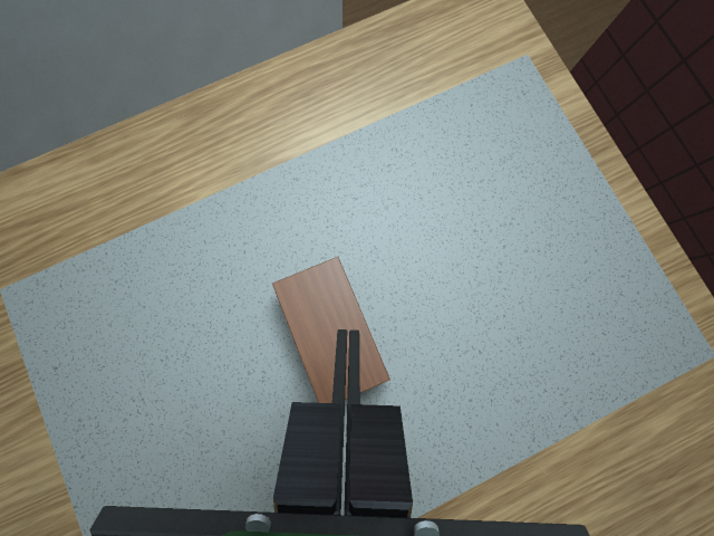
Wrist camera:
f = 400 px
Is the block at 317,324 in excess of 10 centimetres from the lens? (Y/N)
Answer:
Y
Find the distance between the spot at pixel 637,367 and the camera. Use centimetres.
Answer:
26.4 centimetres
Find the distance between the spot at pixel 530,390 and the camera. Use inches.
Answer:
10.2 inches
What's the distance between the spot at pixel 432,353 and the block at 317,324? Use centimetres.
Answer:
8.3 centimetres
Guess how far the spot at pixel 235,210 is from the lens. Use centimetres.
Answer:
27.3 centimetres
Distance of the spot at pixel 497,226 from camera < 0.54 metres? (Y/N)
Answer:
Y
